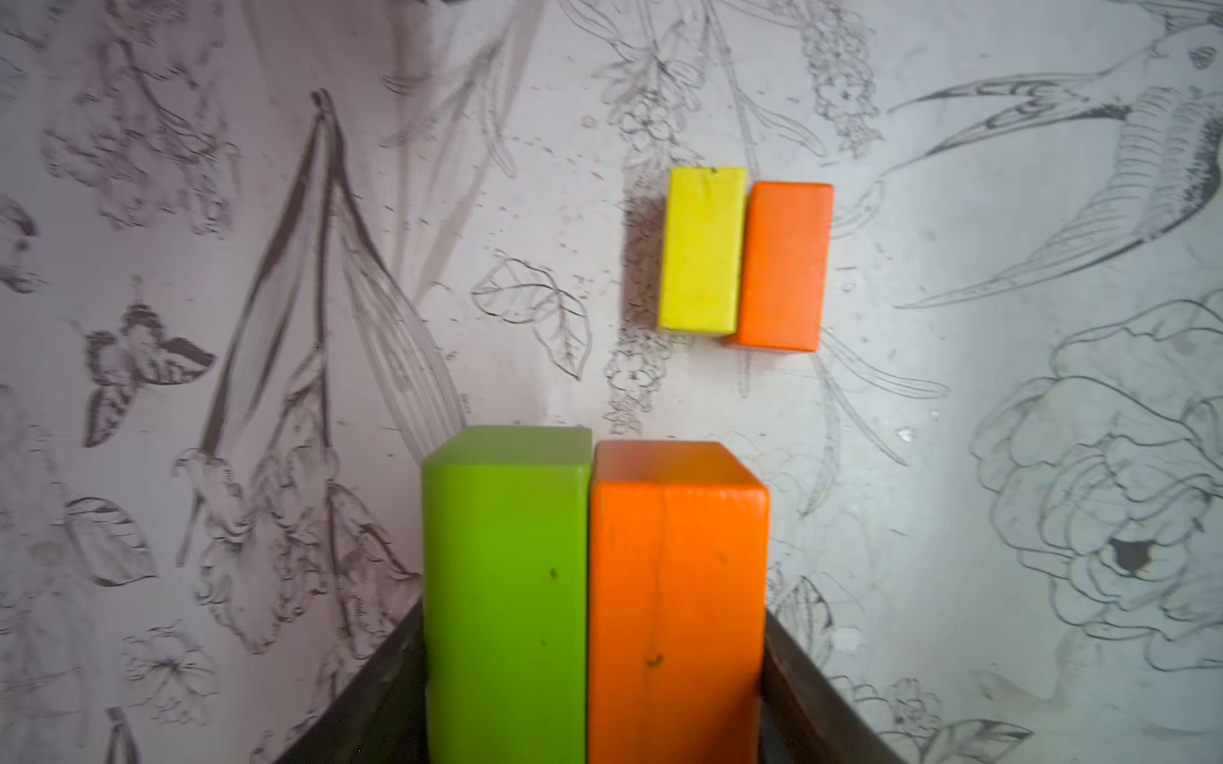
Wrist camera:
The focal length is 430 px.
(1) Would a block dropped immediately to the image-left of the yellow block located at (707, 202) crowd the space between the yellow block located at (707, 202) and the green block located at (507, 479)?
Solution: yes
(2) If the arm must approach the green block located at (507, 479) from the side without crossing over the yellow block located at (707, 202) in the image, should it come from the right or left?
Solution: left
(3) Stretching a string straight from the camera to each, which of the yellow block located at (707, 202) or the green block located at (507, 479) needs less string?
Solution: the green block
(4) If the gripper always grabs whichever remaining object is closest to the camera, would it grab the green block located at (507, 479) later than the yellow block located at (707, 202)?
Solution: no
